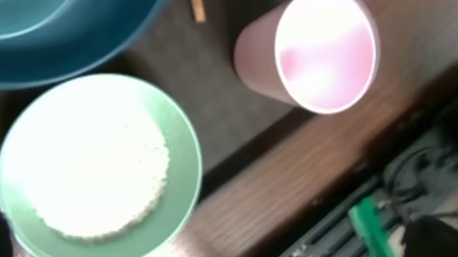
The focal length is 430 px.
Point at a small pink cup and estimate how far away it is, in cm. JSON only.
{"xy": [307, 47], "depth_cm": 32.0}
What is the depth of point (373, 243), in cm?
34.9
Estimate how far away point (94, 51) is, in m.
0.252
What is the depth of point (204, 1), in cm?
31.8
